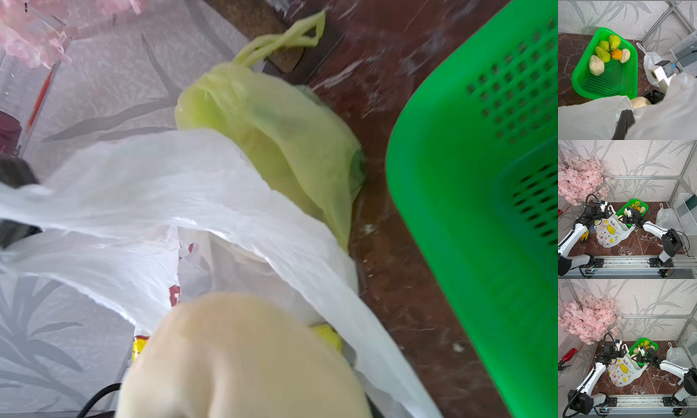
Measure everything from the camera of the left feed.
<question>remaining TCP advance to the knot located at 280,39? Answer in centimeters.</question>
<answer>I'd say 29.1cm.</answer>
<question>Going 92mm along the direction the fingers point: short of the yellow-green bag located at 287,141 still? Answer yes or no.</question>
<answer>yes</answer>
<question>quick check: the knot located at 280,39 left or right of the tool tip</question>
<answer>Right!</answer>
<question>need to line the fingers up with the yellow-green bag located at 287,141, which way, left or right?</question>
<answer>I'd say right.</answer>
